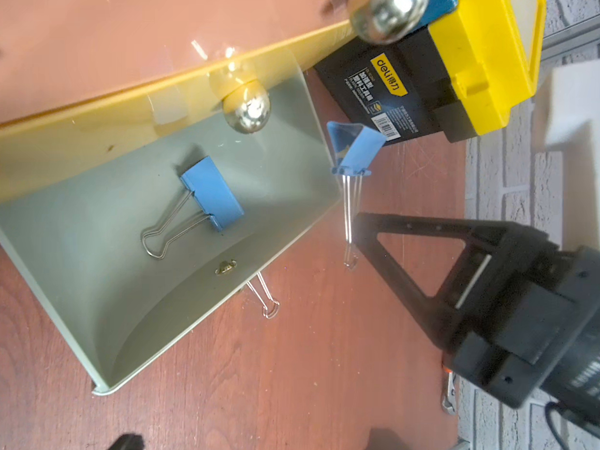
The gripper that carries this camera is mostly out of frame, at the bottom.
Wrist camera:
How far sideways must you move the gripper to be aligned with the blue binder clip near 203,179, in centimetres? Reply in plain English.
4.4 cm to the left.
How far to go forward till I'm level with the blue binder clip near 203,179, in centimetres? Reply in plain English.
19.1 cm or so.
